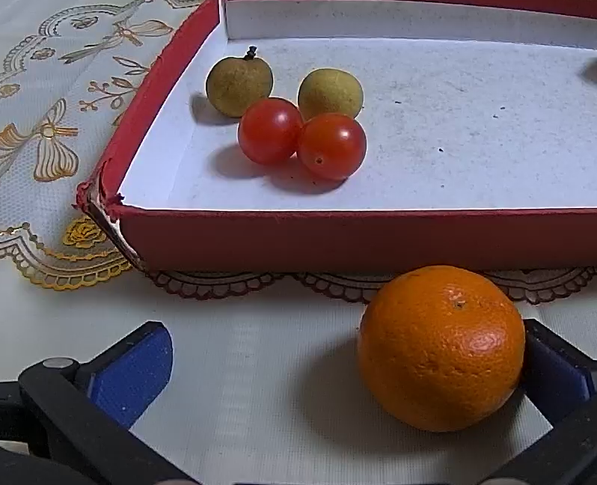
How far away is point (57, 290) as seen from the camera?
180 mm

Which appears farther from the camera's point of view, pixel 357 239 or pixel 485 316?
pixel 357 239

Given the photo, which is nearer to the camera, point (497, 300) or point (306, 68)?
point (497, 300)

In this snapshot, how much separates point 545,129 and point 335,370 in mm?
155

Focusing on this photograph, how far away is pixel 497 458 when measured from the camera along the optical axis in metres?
0.13

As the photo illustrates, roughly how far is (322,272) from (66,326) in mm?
85

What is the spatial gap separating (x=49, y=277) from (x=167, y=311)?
49mm

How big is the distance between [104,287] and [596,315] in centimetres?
16.2

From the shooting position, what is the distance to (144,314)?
0.565 feet

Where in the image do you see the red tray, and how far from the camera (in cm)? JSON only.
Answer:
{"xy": [497, 224], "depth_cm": 15.4}

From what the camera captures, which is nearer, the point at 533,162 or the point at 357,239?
the point at 357,239

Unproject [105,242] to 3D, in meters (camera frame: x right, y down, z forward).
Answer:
(-0.071, 0.001, 0.196)

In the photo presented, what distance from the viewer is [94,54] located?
1.053 ft

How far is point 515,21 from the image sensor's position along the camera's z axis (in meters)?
0.29

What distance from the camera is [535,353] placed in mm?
120

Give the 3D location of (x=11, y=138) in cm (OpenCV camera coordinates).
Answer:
(-14.7, -5.0, 25.5)

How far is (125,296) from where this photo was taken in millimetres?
178

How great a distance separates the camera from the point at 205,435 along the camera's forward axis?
5.57 inches
